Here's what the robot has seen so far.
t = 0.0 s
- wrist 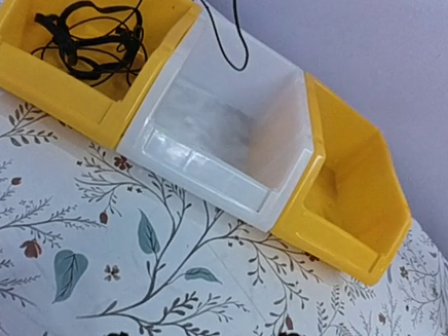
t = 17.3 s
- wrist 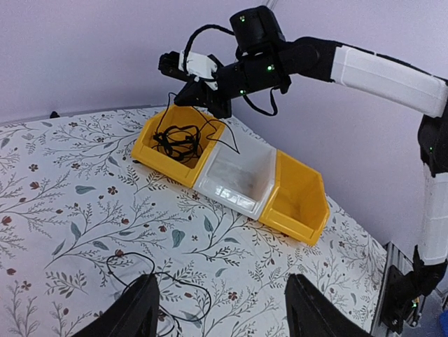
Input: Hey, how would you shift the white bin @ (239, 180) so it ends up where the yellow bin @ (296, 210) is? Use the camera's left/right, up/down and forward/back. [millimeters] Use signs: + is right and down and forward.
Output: [+126, +65, +0]
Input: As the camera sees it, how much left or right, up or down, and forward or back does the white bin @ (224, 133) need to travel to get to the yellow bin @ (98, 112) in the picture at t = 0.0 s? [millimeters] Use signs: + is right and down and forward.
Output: [-87, +0, -123]
